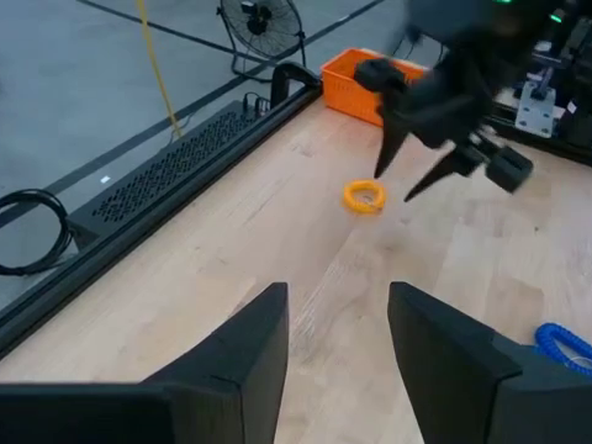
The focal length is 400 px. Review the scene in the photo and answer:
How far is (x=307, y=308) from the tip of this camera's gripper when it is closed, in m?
0.232

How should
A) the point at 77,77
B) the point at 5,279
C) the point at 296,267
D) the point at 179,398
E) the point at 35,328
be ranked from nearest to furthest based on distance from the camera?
the point at 179,398
the point at 35,328
the point at 296,267
the point at 5,279
the point at 77,77

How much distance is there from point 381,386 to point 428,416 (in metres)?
0.228

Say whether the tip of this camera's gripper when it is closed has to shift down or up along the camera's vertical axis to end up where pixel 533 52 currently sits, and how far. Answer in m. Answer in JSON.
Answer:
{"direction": "up", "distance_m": 0.148}

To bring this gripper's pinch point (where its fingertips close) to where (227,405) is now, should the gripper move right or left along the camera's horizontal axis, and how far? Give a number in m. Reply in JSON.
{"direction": "left", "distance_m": 0.019}

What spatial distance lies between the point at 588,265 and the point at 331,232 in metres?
0.272

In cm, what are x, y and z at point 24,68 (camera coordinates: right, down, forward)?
(-159.8, -90.2, 234.0)

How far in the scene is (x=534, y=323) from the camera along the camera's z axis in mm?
348

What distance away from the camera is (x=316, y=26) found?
326.1cm

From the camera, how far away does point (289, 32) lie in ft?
7.805

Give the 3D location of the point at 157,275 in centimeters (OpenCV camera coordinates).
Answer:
(-11.9, 4.6, 34.3)

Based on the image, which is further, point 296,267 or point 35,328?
point 296,267

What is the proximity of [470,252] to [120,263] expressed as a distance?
336 mm

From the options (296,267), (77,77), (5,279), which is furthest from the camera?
(77,77)

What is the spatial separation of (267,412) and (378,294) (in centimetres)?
29.1

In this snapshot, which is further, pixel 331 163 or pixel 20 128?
pixel 20 128

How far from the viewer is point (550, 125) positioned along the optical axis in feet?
1.915

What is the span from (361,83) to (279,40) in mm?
2269

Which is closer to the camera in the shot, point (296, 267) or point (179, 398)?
point (179, 398)

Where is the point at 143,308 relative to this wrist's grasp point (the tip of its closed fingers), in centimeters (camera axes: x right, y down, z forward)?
(-13.2, 4.9, 20.9)

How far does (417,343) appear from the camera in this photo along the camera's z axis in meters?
0.085

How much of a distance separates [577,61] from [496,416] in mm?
600

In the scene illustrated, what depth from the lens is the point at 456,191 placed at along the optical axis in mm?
479

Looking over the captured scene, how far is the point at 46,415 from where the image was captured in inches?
1.40

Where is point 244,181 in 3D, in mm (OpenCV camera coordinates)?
(-57, -45, 449)

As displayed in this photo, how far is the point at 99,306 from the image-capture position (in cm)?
31.4

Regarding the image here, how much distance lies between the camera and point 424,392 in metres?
0.082
